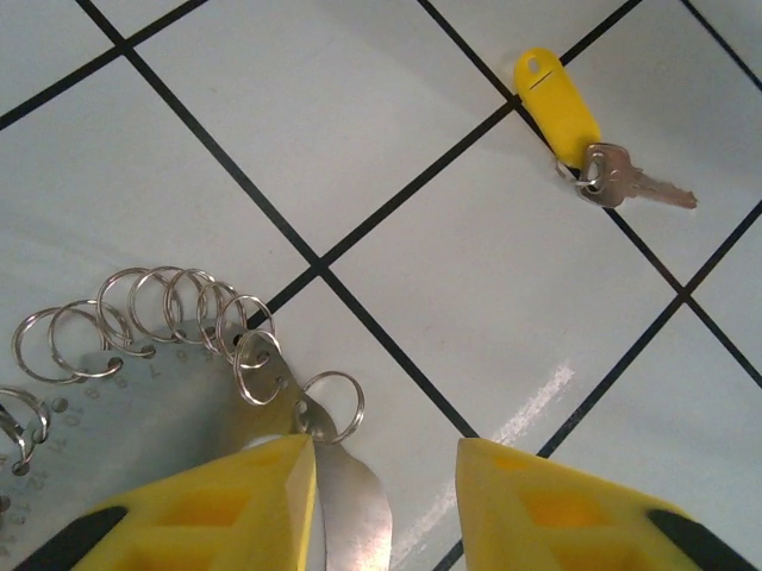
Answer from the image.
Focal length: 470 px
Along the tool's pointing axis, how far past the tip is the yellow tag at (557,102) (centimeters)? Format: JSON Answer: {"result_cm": 12.1}
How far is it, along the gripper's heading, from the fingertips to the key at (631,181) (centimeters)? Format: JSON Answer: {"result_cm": 11.3}
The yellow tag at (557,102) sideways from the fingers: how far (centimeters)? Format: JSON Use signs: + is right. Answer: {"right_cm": 6.5}
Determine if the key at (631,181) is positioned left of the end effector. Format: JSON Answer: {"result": false}
